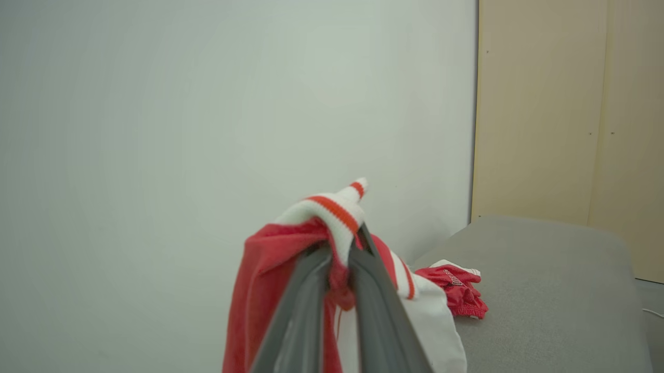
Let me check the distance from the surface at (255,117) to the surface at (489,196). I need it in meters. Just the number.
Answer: 1.218
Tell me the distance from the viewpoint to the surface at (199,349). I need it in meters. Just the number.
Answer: 0.561
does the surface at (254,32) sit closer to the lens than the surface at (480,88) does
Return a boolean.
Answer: True
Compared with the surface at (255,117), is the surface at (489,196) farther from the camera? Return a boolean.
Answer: True
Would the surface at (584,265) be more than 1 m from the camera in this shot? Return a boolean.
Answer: False
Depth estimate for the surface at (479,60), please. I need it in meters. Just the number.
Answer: 1.227
